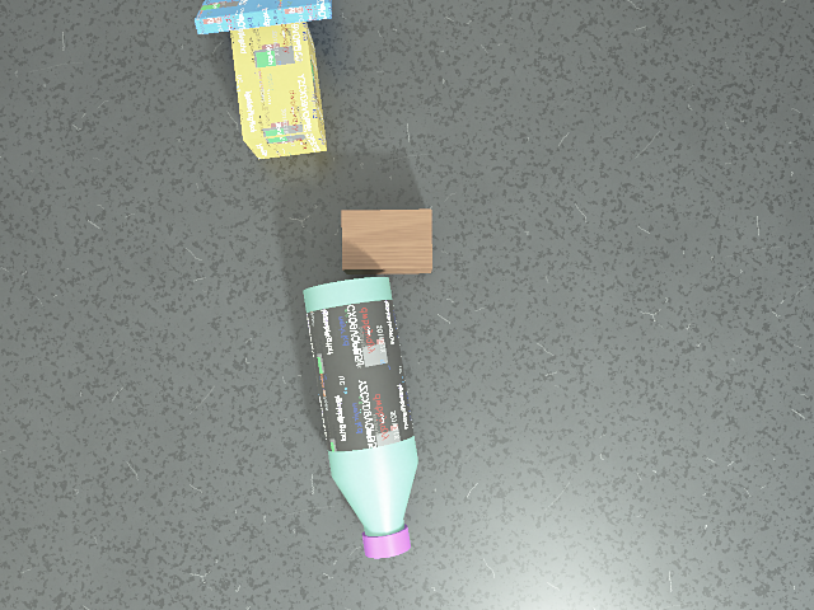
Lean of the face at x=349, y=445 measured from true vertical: 65 deg
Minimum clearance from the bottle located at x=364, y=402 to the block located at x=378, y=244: 0.005 m
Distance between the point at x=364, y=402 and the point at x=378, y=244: 0.103 m
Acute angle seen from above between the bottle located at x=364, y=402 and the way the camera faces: 10 deg
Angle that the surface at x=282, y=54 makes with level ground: 0 deg
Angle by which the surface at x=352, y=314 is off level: 7 deg
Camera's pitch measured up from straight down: 3 deg
